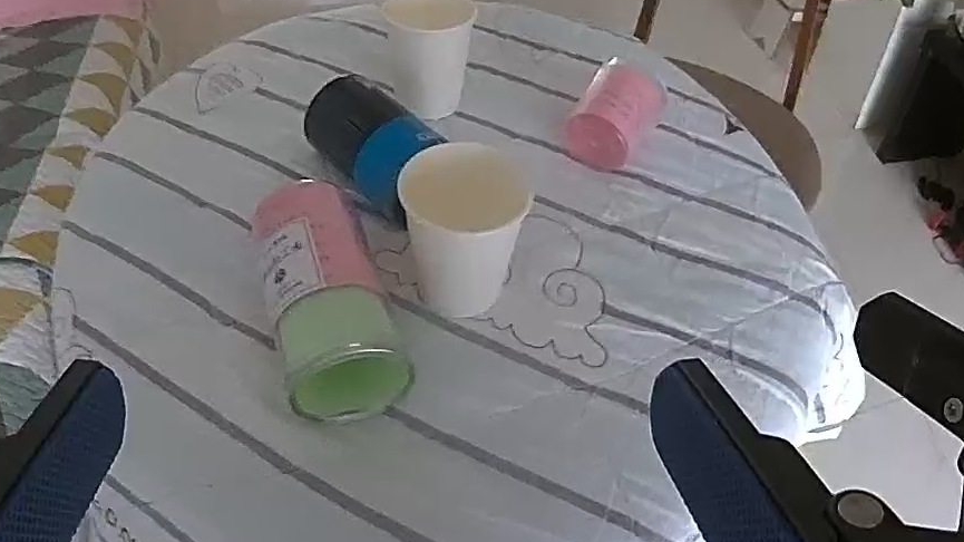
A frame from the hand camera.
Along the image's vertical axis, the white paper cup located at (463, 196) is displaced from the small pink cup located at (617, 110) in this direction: down.
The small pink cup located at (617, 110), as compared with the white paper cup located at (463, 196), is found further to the right in the image.
